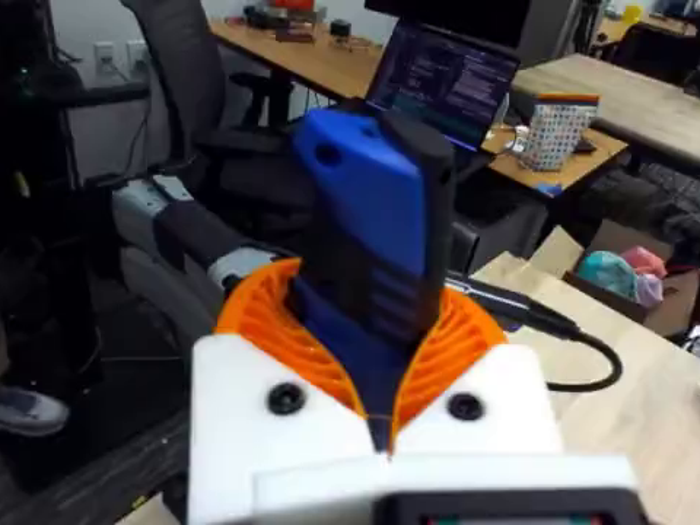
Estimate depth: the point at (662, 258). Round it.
1.06 m.

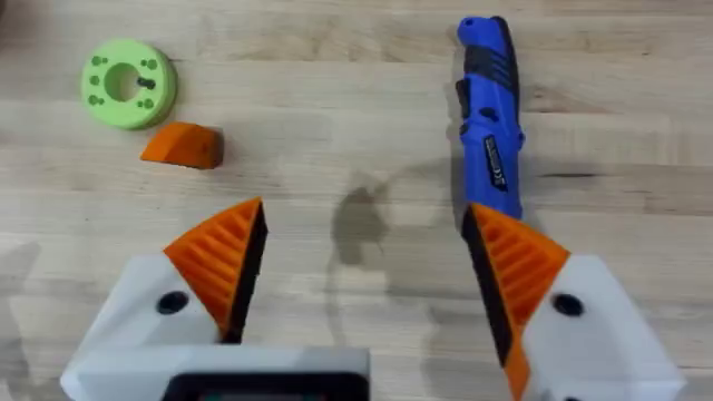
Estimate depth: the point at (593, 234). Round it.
0.38 m.

